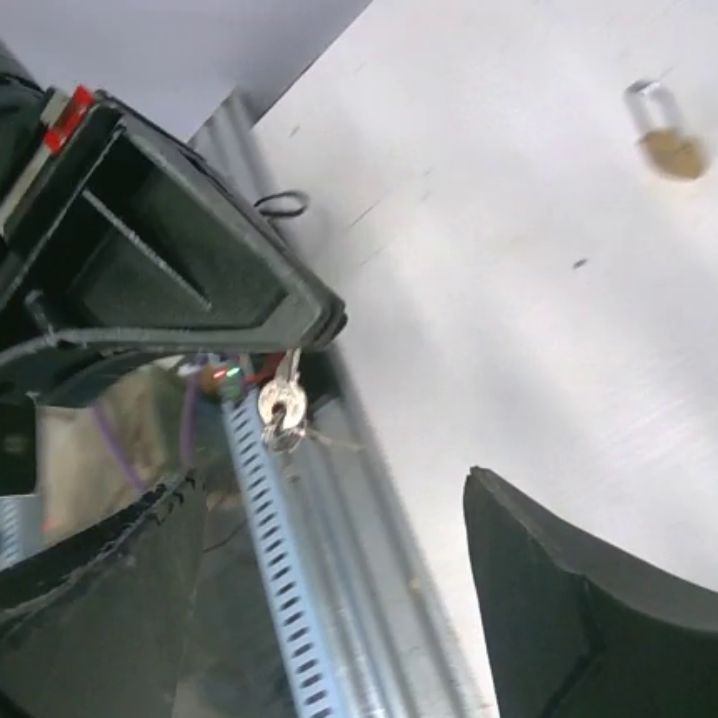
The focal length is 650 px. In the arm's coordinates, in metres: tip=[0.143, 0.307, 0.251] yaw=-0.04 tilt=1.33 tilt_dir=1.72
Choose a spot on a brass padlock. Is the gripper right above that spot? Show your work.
Brass padlock: at (675, 150)
Spot straight below the gripper: (624, 581)
Gap right in the image ≈ 0.067 m
Gap up in the image ≈ 0.216 m
Image right, in the arm's axes = (cos(yaw), sin(yaw)) = (cos(-0.04), sin(-0.04)) = (0.999, -0.040)
Image up, in the arm's axes = (-sin(yaw), cos(yaw)) = (0.040, 0.999)
Move = gap right × image right + gap up × image up = 0.067 × (0.999, -0.040) + 0.216 × (0.040, 0.999) = (0.076, 0.213) m
Target = tip + move = (0.143, 0.307) + (0.076, 0.213) = (0.219, 0.520) m
Distance to move = √(0.076² + 0.213²) = 0.226 m
Lined up (within 0.02 m)? 0.226 ≥ 0.02, so no
